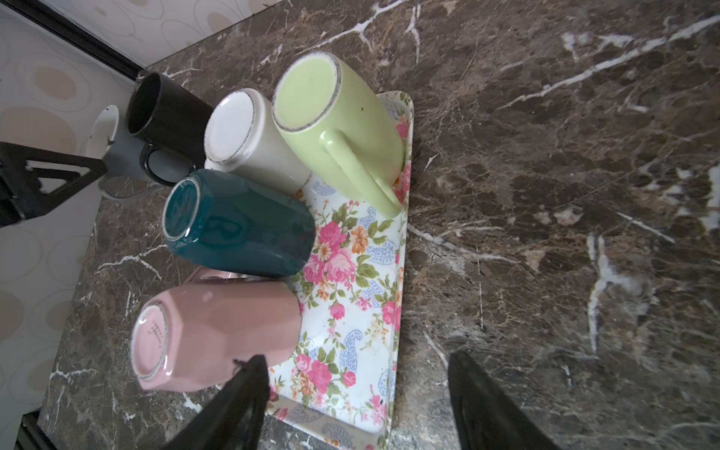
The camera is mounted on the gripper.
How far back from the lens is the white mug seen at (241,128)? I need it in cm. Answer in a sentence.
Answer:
The camera is separated from the white mug seen at (241,128) by 22.8 centimetres.
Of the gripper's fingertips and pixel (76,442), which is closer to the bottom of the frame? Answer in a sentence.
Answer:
Pixel (76,442) is closer to the bottom edge than the gripper's fingertips.
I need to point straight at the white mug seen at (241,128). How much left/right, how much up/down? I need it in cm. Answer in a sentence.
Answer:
Centering the claw on the white mug seen at (241,128) means moving it 10.5 centimetres to the left and 5.6 centimetres up.
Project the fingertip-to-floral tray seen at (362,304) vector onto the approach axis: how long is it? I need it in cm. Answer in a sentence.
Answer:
Looking down the gripper's axis, the fingertips are behind the floral tray seen at (362,304) by 11.2 centimetres.
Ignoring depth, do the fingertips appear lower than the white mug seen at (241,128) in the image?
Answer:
Yes.
